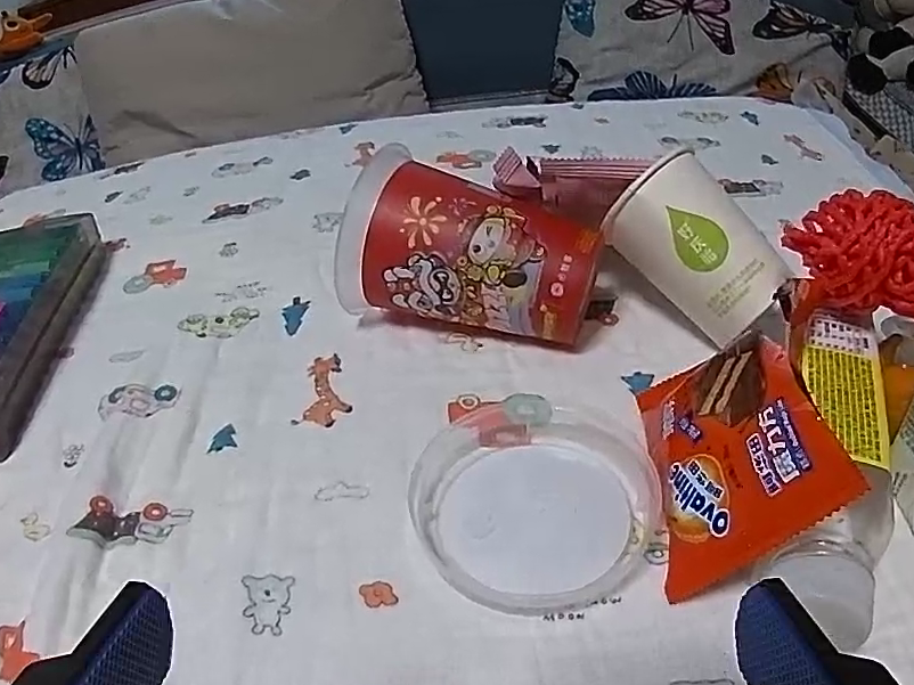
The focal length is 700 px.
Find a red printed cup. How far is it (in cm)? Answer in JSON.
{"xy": [434, 244], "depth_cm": 31.5}
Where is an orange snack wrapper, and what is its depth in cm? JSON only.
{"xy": [750, 466], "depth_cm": 21.1}
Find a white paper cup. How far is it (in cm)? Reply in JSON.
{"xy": [675, 223], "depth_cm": 30.1}
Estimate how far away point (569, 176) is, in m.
0.316
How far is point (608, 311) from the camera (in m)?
0.365
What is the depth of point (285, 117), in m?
1.105
